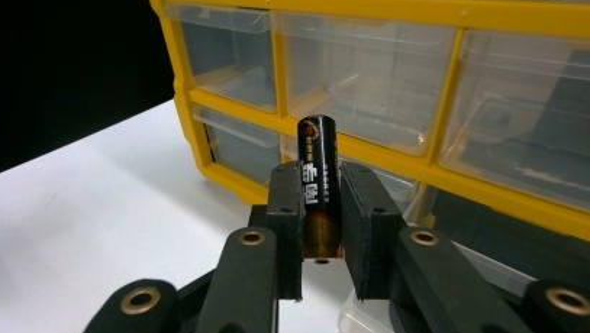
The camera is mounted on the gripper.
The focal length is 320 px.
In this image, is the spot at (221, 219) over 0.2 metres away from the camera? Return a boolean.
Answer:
True
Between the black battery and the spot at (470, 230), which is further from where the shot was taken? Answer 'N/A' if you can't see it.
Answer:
The spot at (470, 230) is the farther one.
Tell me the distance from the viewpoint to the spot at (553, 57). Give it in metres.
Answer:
Roughly 0.132 metres from the viewpoint.
